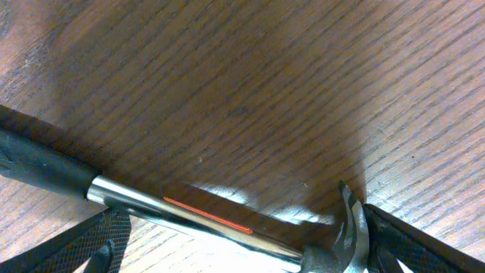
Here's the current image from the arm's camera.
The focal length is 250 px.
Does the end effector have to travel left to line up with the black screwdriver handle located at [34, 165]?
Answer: Yes
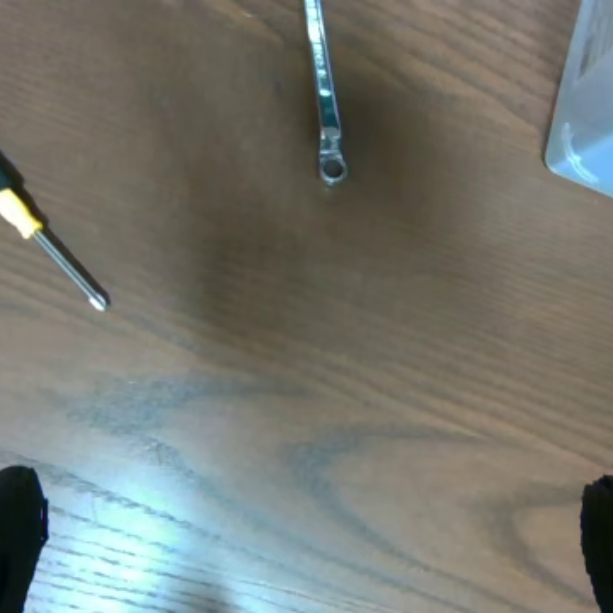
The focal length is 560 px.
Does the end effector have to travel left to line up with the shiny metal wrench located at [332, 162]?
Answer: No
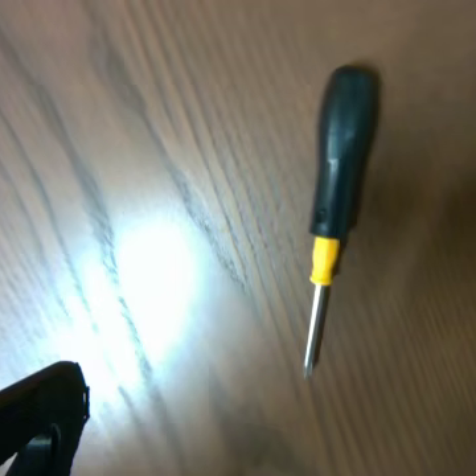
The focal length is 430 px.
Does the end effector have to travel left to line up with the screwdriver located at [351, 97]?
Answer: No
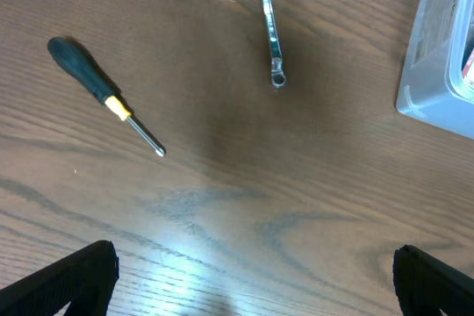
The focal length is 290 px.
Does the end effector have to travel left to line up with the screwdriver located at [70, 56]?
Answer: Yes
